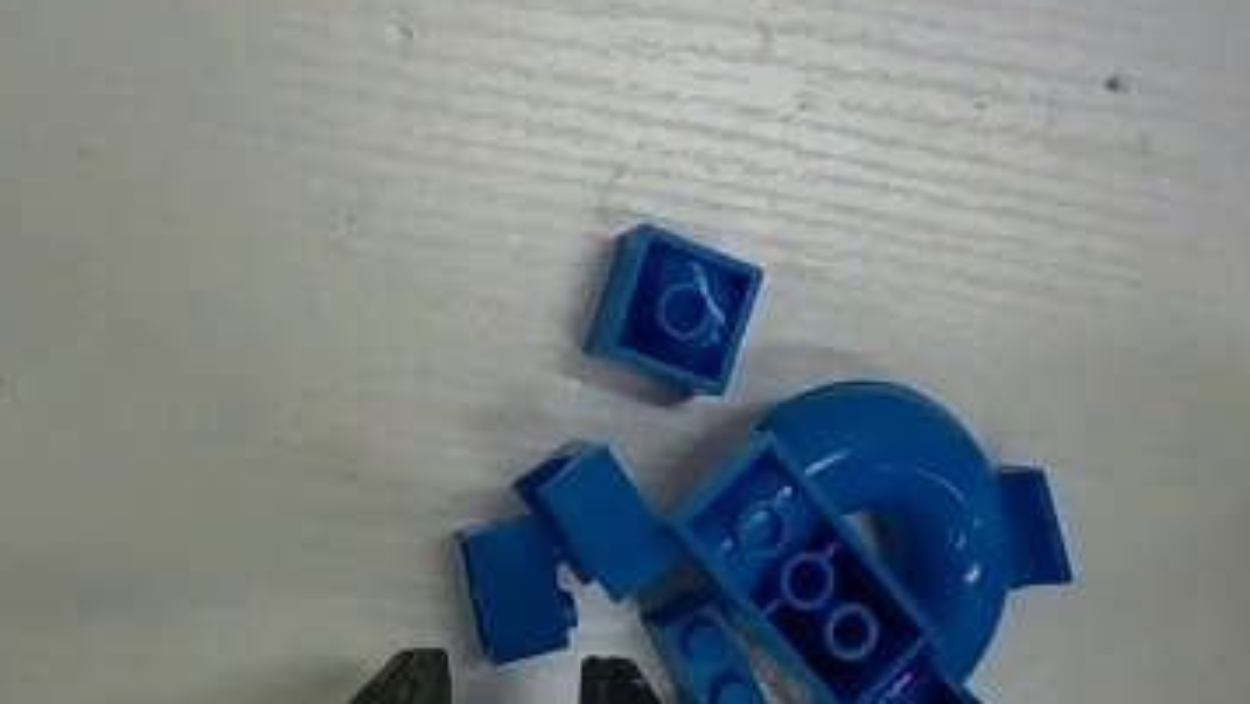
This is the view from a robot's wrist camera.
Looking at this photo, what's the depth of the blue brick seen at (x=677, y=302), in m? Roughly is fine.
It's 0.16 meters away.
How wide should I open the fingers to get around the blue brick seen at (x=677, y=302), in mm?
My estimate is 17 millimeters.
